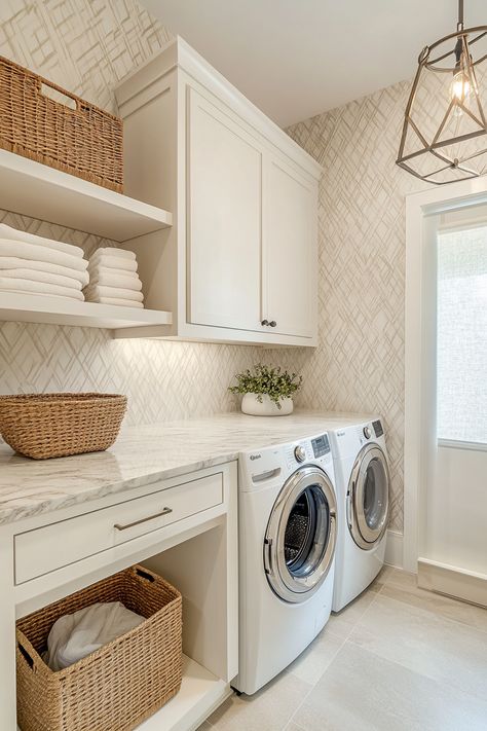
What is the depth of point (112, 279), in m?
1.51
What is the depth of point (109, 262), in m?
1.51
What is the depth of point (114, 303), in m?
1.50
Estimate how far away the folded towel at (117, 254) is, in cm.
154.0
